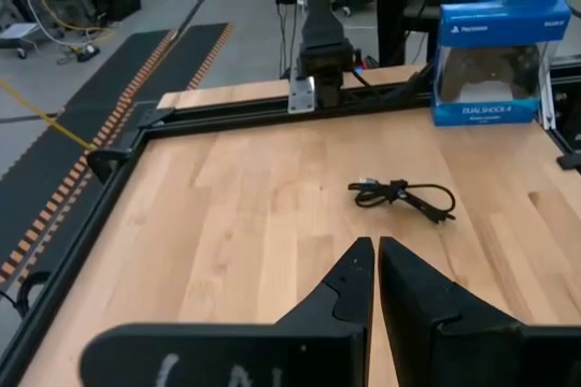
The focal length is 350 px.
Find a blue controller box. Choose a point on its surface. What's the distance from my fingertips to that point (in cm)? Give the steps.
Where the fingertips would meet: at (375, 258), depth ≈ 11.0 cm
Blue controller box: at (498, 36), depth ≈ 50.5 cm
Forward = object depth - fingertip depth = 50.5 - 11.0 = 39.5 cm
Right of the fingertips ≈ 21.7 cm
Down from the fingertips ≈ -25.4 cm
Distance = sqrt(forward^2 + right^2 + down^2) = sqrt(39.5^2 + 21.7^2 + (-25.4)^2) = 51.7 cm
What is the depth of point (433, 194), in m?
0.510
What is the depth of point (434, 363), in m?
0.061
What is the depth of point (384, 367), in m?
0.351
